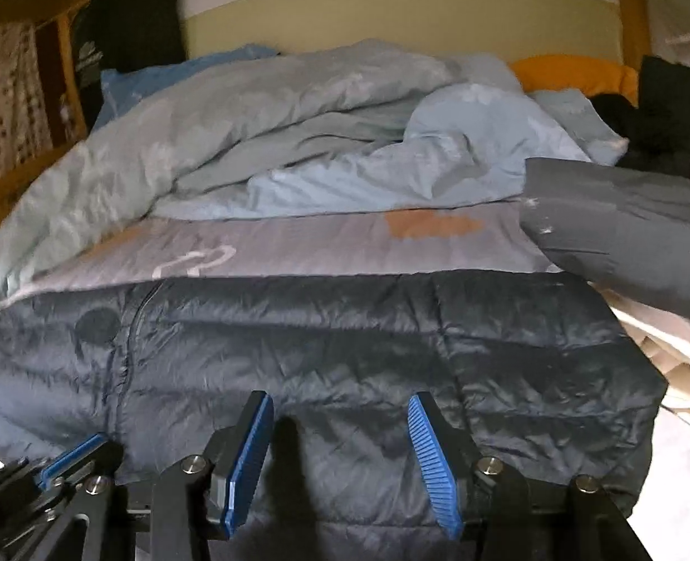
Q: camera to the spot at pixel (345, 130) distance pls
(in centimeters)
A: 63.9cm
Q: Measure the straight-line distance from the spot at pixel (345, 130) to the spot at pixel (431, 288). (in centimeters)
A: 55.3cm
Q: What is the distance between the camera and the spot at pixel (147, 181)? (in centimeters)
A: 61.0cm
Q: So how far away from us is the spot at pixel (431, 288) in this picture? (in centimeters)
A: 17.7cm
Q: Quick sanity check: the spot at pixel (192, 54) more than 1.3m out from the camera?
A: nope
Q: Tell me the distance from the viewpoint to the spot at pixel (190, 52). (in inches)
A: 34.7in
